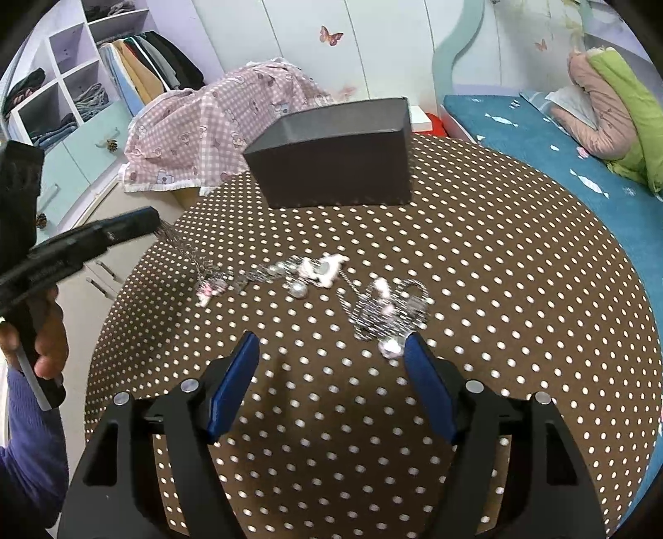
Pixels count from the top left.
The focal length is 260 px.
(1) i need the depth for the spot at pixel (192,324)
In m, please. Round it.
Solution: 0.19 meters
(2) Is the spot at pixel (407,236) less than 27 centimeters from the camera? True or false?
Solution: true
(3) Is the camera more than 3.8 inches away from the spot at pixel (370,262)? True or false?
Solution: true
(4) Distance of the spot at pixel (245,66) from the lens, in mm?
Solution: 829 millimeters
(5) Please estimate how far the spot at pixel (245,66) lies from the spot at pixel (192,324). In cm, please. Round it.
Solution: 119 centimeters
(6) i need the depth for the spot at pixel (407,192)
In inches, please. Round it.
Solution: 8 inches
